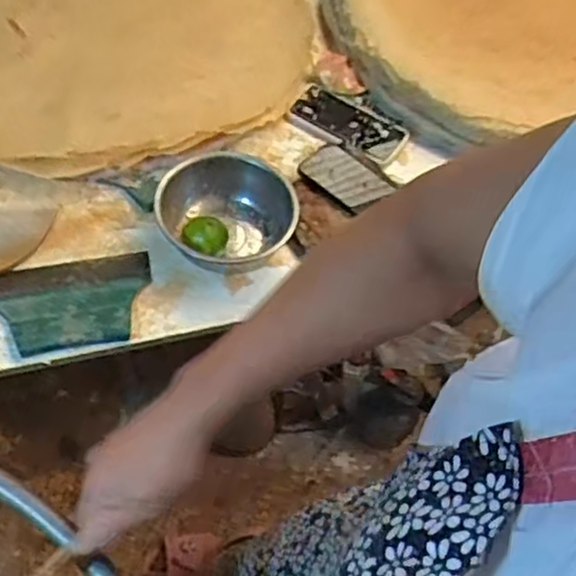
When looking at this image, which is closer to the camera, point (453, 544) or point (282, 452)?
point (453, 544)

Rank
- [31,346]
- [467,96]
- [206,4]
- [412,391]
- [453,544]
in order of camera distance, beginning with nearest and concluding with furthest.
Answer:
[453,544]
[31,346]
[467,96]
[206,4]
[412,391]

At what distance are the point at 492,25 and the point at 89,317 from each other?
0.768 metres

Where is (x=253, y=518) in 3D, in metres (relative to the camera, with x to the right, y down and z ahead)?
(-0.067, 0.447, 1.355)

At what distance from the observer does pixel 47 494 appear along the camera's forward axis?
3.624 ft

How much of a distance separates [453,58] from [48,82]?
576 millimetres

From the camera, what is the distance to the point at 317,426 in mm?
1465

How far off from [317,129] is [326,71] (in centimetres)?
10.2

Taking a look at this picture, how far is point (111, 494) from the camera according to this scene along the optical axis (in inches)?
18.90

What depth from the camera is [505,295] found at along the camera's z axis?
1.065 feet

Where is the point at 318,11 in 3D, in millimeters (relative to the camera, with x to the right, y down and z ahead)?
(49, -450, 1176)

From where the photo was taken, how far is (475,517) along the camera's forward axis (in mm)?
270

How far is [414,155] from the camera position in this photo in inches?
39.14

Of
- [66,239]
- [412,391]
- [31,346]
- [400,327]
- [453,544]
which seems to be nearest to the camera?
[453,544]

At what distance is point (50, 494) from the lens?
1.105m

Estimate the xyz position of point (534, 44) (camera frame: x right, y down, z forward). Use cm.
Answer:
(36.4, -36.1, 109.2)

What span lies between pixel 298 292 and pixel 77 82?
2.246 ft

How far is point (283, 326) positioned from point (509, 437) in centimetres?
23.7

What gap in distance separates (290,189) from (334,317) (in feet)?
1.427

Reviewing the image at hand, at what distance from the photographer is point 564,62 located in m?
1.072

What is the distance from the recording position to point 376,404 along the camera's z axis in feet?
4.391

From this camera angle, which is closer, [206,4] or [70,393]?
[206,4]

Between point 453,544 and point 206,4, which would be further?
point 206,4
